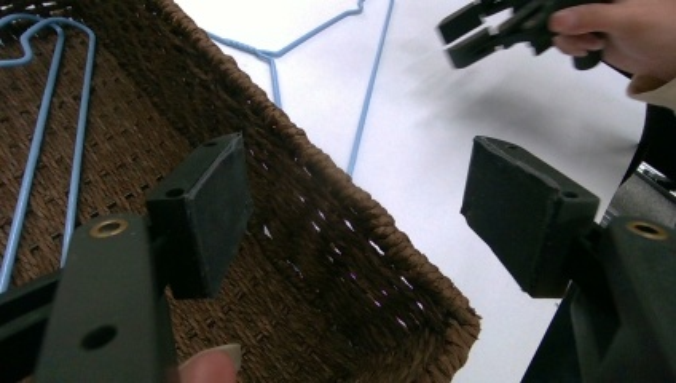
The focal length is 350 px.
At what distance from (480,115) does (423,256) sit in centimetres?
29.3

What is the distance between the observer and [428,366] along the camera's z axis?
0.350 ft

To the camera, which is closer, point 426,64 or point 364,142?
point 364,142

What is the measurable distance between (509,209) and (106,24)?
11.93 inches

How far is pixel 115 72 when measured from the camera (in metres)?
0.277

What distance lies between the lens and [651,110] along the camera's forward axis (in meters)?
0.459

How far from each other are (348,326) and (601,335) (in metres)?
0.147

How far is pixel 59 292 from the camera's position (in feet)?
0.188

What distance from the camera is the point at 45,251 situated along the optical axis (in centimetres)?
19.9

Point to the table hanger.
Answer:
[369, 88]

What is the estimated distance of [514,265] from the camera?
91 mm

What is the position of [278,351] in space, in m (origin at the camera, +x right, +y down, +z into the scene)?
(-0.033, 0.093, 0.198)

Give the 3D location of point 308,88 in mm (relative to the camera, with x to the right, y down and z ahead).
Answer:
(-26, -97, 328)

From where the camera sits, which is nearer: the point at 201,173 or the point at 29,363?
the point at 29,363

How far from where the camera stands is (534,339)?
246 millimetres

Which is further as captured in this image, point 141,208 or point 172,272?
point 141,208

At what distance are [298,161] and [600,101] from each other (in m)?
0.464

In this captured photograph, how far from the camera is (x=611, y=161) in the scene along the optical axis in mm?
373
